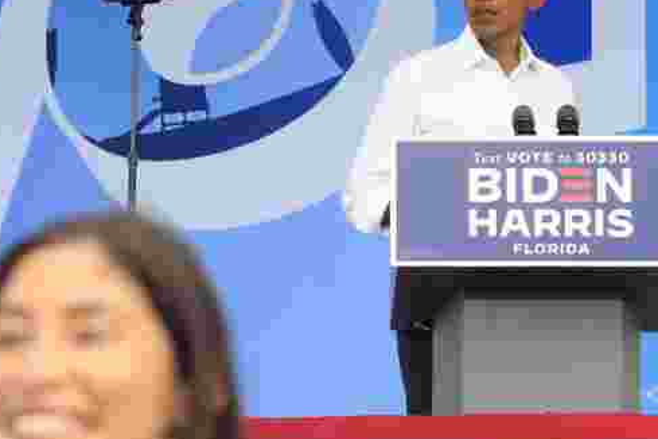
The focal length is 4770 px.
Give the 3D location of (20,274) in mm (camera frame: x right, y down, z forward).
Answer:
(-175, 31, 2706)

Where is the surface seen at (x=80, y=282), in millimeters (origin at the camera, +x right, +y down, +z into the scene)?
(-140, 35, 2677)

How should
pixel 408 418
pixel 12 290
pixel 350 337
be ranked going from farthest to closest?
pixel 350 337 > pixel 408 418 > pixel 12 290

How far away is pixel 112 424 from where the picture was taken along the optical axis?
2.63 m

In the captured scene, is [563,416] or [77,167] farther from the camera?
[77,167]

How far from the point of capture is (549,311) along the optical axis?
945 cm

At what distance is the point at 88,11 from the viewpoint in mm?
16988

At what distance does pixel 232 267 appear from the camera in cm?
1661

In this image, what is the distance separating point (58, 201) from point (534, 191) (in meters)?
7.71

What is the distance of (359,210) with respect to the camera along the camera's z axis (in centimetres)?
1024

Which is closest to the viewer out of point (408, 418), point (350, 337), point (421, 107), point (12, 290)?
point (12, 290)

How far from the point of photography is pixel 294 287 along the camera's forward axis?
652 inches

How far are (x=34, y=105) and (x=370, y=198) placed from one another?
6.89m

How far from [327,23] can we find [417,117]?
246 inches

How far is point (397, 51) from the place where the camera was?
16.7m

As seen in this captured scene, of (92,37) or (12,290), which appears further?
(92,37)

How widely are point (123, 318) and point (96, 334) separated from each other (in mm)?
24

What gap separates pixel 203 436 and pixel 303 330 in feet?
45.2

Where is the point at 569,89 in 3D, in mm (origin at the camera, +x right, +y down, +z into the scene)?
(560, -302, 11098)

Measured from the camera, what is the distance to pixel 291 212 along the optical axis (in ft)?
54.7

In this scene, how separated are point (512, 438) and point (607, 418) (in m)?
0.18

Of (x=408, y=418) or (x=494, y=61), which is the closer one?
(x=408, y=418)

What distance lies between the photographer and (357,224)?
10.4 m
